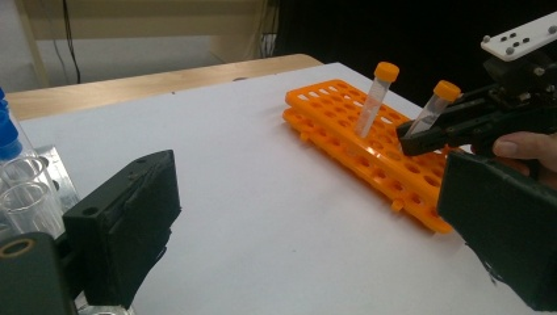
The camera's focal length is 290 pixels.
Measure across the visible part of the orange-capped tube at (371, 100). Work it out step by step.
True span ≈ 7.9 cm
Edges: (356, 132), (390, 64)
Apparent span = √((390 - 356)² + (132 - 64)²) = 76 px
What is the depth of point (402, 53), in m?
1.134
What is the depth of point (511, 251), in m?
0.070
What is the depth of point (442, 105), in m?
0.271
